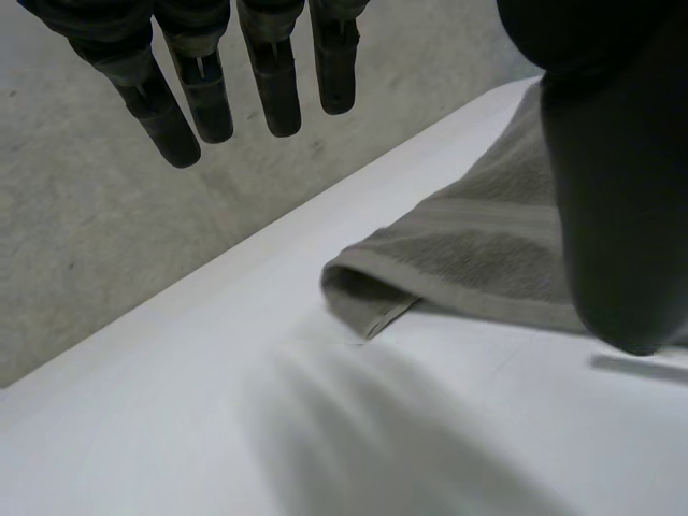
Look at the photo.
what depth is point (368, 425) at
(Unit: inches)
9.3
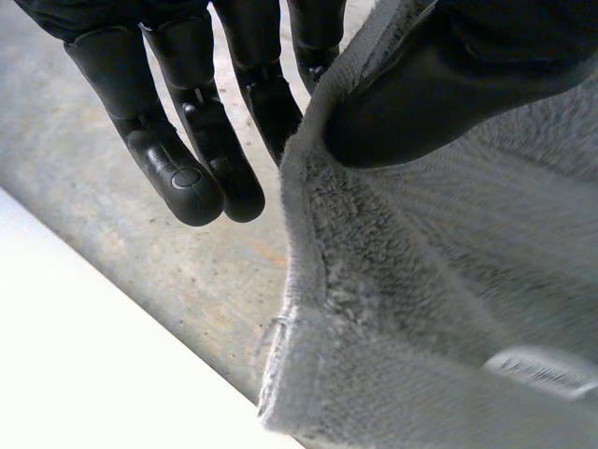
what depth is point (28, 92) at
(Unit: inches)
32.0
